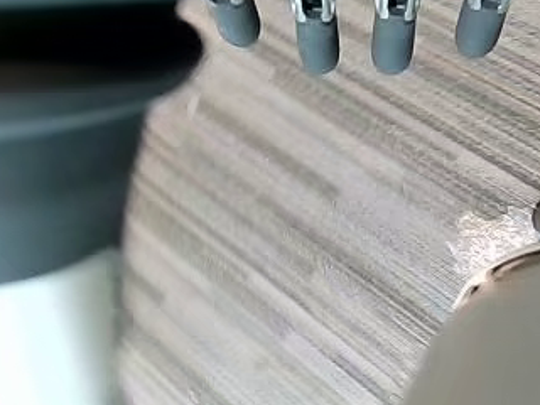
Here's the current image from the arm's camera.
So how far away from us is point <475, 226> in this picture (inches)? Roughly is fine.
22 inches
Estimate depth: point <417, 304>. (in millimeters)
610 millimeters
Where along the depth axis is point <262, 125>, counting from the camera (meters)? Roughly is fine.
0.73 meters
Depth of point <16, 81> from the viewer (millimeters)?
72 millimeters
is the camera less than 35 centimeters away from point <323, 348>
no
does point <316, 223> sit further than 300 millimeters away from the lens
yes
